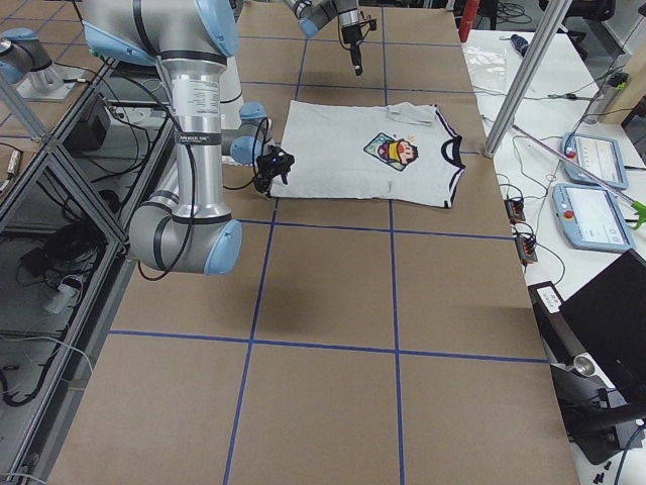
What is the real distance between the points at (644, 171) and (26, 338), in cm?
286.5
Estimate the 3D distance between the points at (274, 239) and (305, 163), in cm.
36.8
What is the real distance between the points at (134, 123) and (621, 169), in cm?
282.2
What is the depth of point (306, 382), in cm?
95.9
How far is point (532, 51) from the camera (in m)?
1.107
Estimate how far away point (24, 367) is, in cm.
170.0
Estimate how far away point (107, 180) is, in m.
2.347
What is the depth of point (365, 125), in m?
1.534
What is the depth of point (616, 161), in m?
1.553
